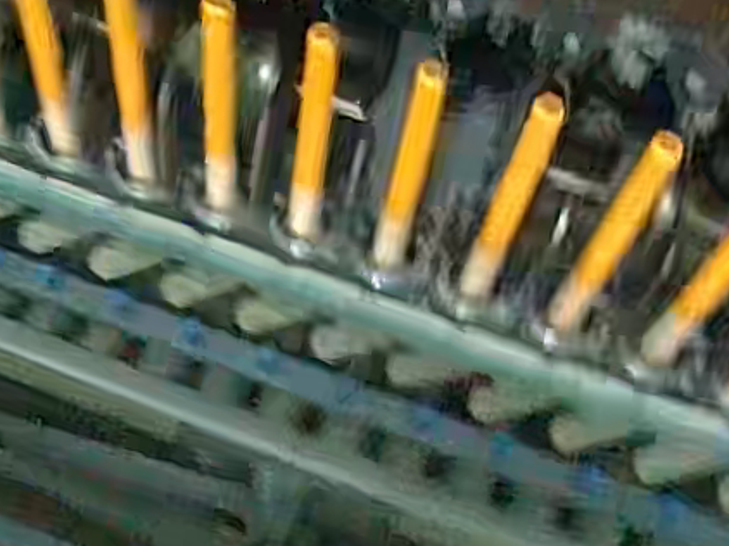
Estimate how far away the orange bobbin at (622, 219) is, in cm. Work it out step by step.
Opposite edges: (676, 135), (556, 332)
Physical size ≈ 15.0 cm
Apparent size = sqrt((676 - 556)^2 + (332 - 135)^2) = 231 px
Focal length ≈ 980 px
Distance from the camera = focal length * physical size / apparent size = 980 * 15.0 / 231 = 63.6 cm
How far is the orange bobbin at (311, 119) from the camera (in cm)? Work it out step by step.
Opposite edges: (325, 24), (299, 240)
Physical size ≈ 14.8 cm
Apparent size = sqrt((325 - 299)^2 + (240 - 24)^2) = 218 px
Distance from the camera = focal length * physical size / apparent size = 980 * 14.8 / 218 = 66.5 cm
